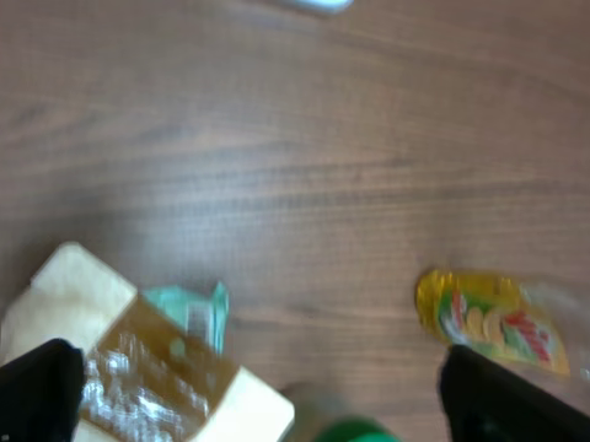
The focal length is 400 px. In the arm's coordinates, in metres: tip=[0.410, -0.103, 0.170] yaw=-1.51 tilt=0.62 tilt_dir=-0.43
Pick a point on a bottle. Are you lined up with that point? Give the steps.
Bottle: at (570, 330)
Going straight down, the gripper lands at: (172, 296)
Error right in the image: about 0.369 m
Error up in the image: about -0.043 m
Image right, in the arm's axes = (cos(yaw), sin(yaw)) = (cos(-1.51), sin(-1.51)) = (0.061, -0.998)
Image up, in the arm's axes = (-sin(yaw), cos(yaw)) = (0.998, 0.061)
Move = error right * image right + error up * image up = 0.369 * (0.061, -0.998) + (-0.043) * (0.998, 0.061) = (-0.020, -0.371) m
Goal = tip + move = (0.410, -0.103) + (-0.020, -0.371) = (0.390, -0.474) m
Distance to move = sqrt((-0.020)^2 + (-0.371)^2) = 0.372 m
Lined up (within 0.02 m)? 0.372 >= 0.02, so no
